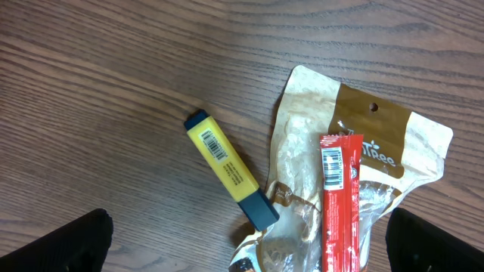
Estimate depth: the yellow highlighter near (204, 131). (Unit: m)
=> 0.204 m.
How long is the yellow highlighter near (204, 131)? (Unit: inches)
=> 4.6 in.
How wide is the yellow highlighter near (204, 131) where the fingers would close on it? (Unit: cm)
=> 2.4 cm.
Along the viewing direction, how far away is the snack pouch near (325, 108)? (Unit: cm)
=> 20.3 cm.
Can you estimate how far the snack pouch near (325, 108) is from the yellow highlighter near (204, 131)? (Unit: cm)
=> 10.2 cm.
